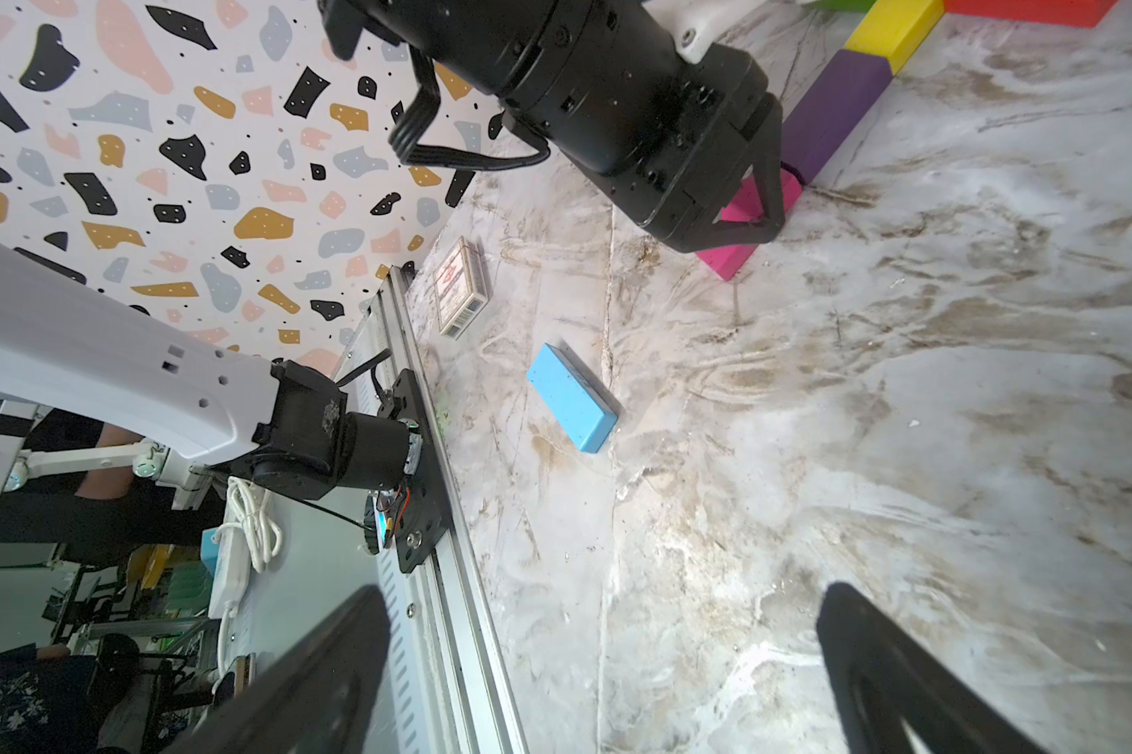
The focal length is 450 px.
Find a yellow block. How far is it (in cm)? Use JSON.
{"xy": [895, 27], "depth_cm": 21.8}
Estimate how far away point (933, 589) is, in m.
0.161
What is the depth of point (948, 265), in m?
0.187
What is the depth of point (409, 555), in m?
0.382
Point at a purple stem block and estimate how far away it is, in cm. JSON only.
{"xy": [856, 77], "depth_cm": 22.5}
